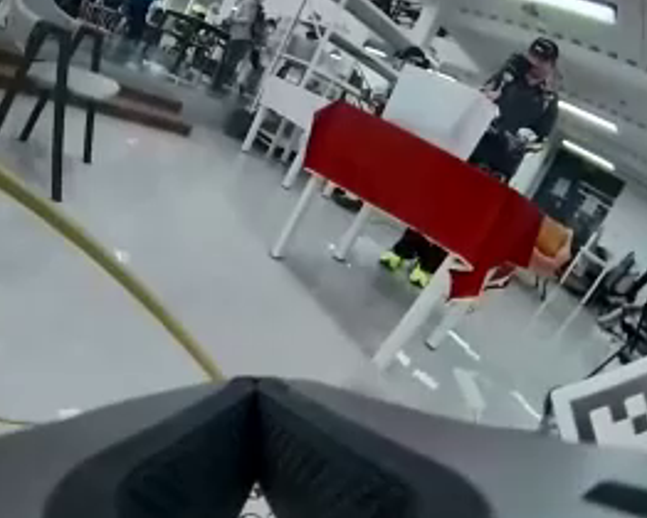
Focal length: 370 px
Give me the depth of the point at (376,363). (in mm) The point at (376,363) sits about 1400 mm away.
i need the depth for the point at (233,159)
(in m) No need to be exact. It's roughly 2.85 m from the lens.
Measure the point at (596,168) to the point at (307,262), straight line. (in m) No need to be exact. I'd say 5.97 m.
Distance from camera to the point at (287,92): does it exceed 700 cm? No
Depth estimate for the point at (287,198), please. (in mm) It's 2664 mm away.
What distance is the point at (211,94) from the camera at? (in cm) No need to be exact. The point at (211,94) sits about 337 cm away.
